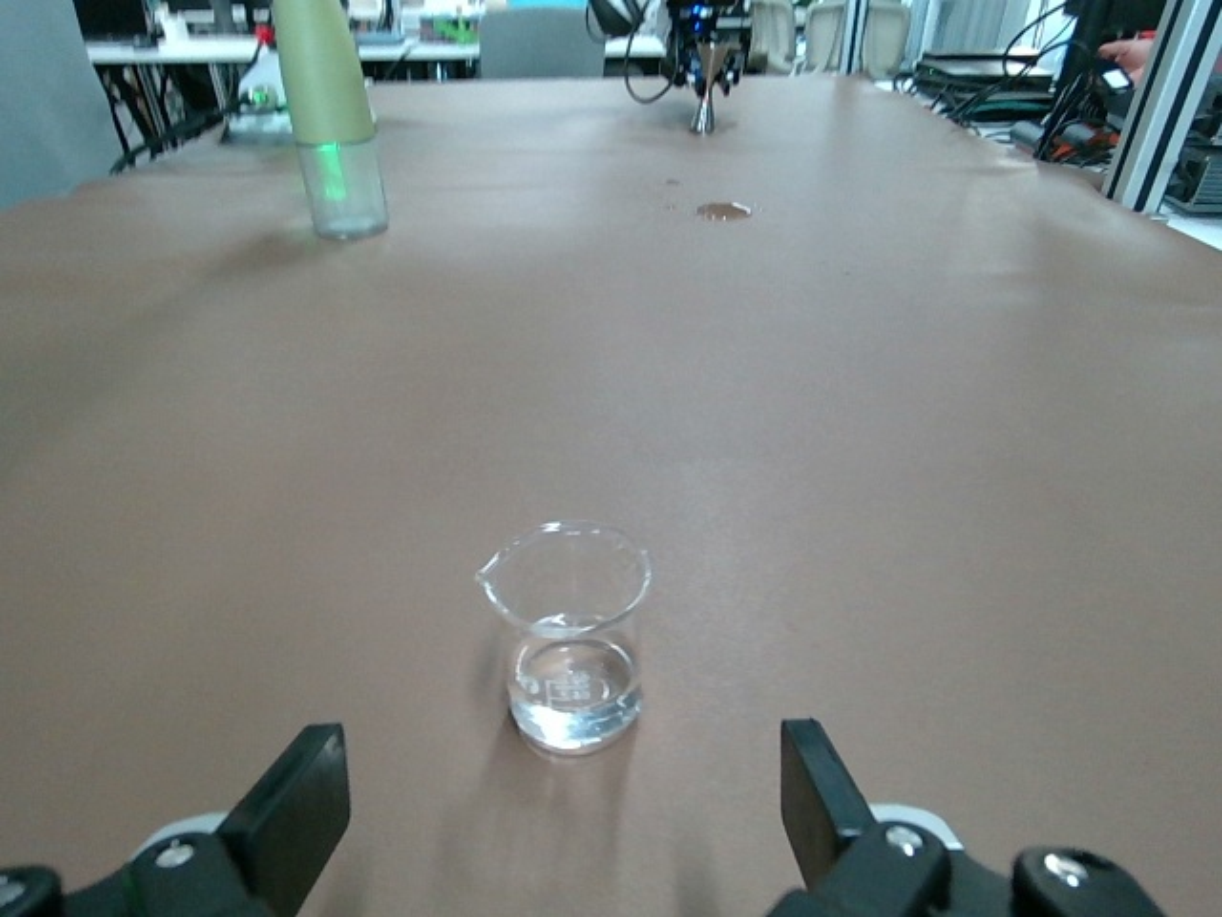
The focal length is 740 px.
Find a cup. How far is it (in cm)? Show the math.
Location: (566, 587)
Edges: (504, 654), (635, 620)
Apparent size = √((635 − 504)² + (654 − 620)²) = 135 px
Real size ≈ 5.2 cm
Distance from the camera = focal length × real size / apparent size = 740 × 5.2 / 135 = 28.5 cm
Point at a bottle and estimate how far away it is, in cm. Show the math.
Location: (319, 65)
Edges: (293, 124), (370, 108)
Apparent size = √((370 − 293)² + (124 − 108)²) = 79 px
Real size ≈ 6.8 cm
Distance from the camera = focal length × real size / apparent size = 740 × 6.8 / 79 = 63.7 cm
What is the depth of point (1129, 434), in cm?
39.7
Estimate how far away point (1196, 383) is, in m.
0.44
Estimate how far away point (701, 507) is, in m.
0.35
